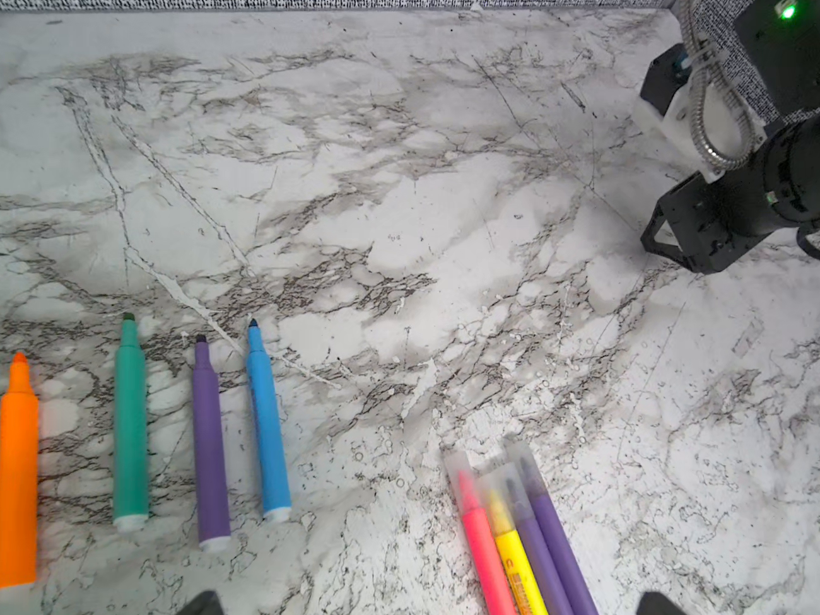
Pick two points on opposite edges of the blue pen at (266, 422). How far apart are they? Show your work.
True size ≈ 12.0 cm
Edge pixels: (255, 320), (278, 521)
Size in the image = sqrt((278 - 255)^2 + (521 - 320)^2) = 202 px
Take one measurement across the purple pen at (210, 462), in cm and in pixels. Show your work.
True size ≈ 12.0 cm
Edge pixels: (202, 335), (216, 550)
Size in the image = sqrt((216 - 202)^2 + (550 - 335)^2) = 215 px
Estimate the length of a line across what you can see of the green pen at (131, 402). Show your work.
True size ≈ 12.0 cm
Edge pixels: (131, 314), (131, 531)
Size in the image = 531 - 314 = 217 px
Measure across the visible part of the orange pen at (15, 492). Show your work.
True size ≈ 11.7 cm
Edge pixels: (13, 586), (19, 352)
Size in the image = sqrt((19 - 13)^2 + (586 - 352)^2) = 234 px
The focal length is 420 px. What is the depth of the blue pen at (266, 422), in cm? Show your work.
Depth = focal length * true size / size in the image = 420 * 12.0 / 202 = 25.0 cm
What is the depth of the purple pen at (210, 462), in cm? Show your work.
Depth = focal length * true size / size in the image = 420 * 12.0 / 215 = 23.4 cm
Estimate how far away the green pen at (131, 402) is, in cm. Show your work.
Depth = focal length * true size / size in the image = 420 * 12.0 / 217 = 23.2 cm
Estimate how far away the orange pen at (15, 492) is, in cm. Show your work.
Depth = focal length * true size / size in the image = 420 * 11.7 / 234 = 21.0 cm
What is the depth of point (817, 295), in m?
0.447
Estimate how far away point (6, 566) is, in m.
0.196
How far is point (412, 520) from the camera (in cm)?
26.1
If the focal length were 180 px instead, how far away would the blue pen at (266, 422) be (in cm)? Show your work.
Depth = focal length * true size / size in the image = 180 * 12.0 / 202 = 10.7 cm
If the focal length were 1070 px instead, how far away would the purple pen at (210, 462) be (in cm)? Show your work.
Depth = focal length * true size / size in the image = 1070 * 12.0 / 215 = 59.7 cm
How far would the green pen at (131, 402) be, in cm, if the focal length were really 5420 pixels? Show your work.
Depth = focal length * true size / size in the image = 5420 * 12.0 / 217 = 299.7 cm
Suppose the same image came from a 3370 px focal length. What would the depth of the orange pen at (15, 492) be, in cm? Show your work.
Depth = focal length * true size / size in the image = 3370 * 11.7 / 234 = 168.5 cm
